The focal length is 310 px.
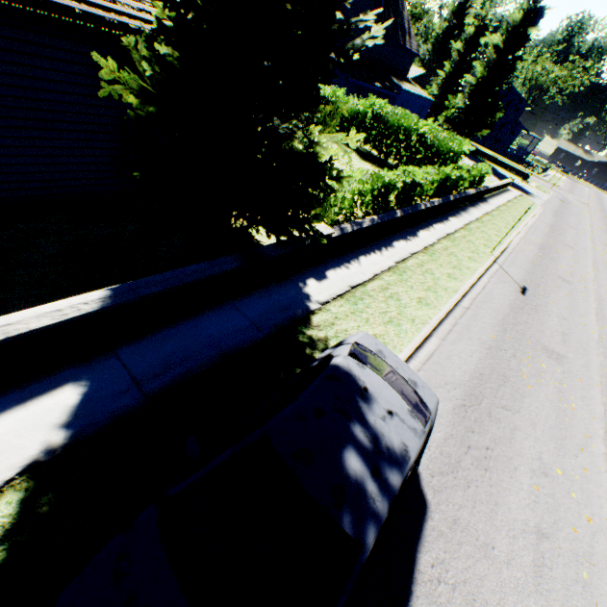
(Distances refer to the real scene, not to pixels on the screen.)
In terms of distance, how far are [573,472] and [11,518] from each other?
883 cm

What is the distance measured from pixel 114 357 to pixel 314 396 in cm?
318

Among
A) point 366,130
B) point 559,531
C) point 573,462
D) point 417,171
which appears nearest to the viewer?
point 559,531

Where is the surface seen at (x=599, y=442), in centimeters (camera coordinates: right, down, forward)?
(673, 315, 701)

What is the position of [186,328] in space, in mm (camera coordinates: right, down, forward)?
(-2050, 438, 5372)

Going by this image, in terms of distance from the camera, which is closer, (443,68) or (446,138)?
(446,138)

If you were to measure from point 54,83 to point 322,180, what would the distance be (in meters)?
5.12

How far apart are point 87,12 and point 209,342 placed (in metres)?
5.83

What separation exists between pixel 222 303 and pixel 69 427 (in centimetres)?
306

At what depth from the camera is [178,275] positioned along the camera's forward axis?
17.0ft

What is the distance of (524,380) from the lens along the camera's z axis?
7.78 meters

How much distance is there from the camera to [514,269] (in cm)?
1356

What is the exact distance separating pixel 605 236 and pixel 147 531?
4012cm

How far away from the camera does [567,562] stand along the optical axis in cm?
470

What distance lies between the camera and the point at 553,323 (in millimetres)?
10813

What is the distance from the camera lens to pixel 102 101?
20.3ft

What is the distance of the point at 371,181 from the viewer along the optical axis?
403 inches

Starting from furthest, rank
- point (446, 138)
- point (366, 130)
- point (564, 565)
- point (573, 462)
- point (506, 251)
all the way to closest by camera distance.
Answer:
point (366, 130) > point (446, 138) > point (506, 251) > point (573, 462) > point (564, 565)

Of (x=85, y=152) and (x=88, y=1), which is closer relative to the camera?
(x=88, y=1)

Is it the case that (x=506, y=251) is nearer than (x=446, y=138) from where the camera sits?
Yes

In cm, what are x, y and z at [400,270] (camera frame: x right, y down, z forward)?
(304, -102, 964)

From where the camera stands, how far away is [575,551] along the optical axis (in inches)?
192

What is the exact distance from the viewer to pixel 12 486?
10.5 ft
